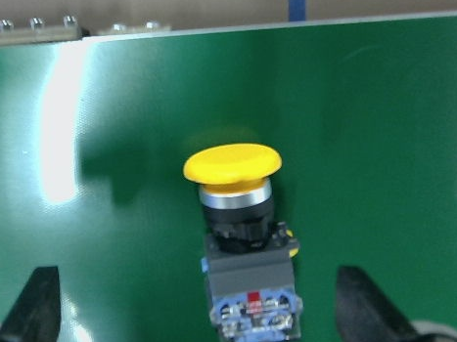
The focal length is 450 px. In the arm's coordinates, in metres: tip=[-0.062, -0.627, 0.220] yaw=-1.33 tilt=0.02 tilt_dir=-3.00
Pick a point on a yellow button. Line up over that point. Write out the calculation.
Yellow button: pixel (228, 164)
Spot straight below the gripper: (193, 216)
Error right in the picture ≈ 0.014 m
Error up in the picture ≈ 0.029 m
Picture right, in the arm's axes = (cos(yaw), sin(yaw)) = (cos(-1.33), sin(-1.33)) = (0.238, -0.971)
Picture up, in the arm's axes = (-sin(yaw), cos(yaw)) = (0.971, 0.238)
Move = error right × picture right + error up × picture up = 0.014 × (0.238, -0.971) + 0.029 × (0.971, 0.238) = (0.031, -0.007) m
Goal = tip + move = (-0.062, -0.627) + (0.031, -0.007) = (-0.031, -0.634) m
Distance to move = √(0.031² + (-0.007)²) = 0.032 m
Lined up before the move (within 0.02 m)? 0.032 ≥ 0.02, so no
